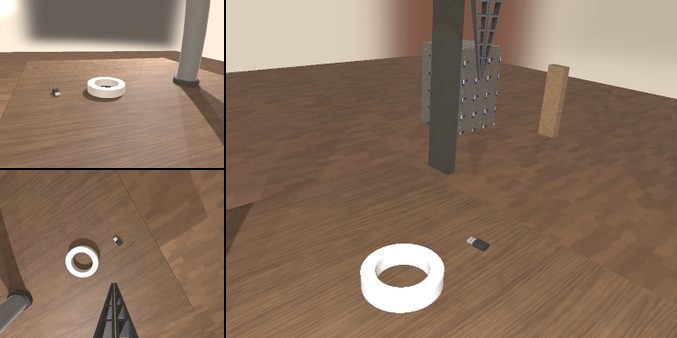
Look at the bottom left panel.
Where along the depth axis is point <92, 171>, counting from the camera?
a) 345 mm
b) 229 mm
a

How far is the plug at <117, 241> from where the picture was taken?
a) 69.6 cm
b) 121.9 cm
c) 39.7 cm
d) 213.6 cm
c

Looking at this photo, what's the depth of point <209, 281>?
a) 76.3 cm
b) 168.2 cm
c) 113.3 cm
c

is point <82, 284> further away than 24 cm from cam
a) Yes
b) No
a

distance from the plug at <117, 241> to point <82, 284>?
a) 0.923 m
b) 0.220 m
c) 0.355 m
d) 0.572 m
b

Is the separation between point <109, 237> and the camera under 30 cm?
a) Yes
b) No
b

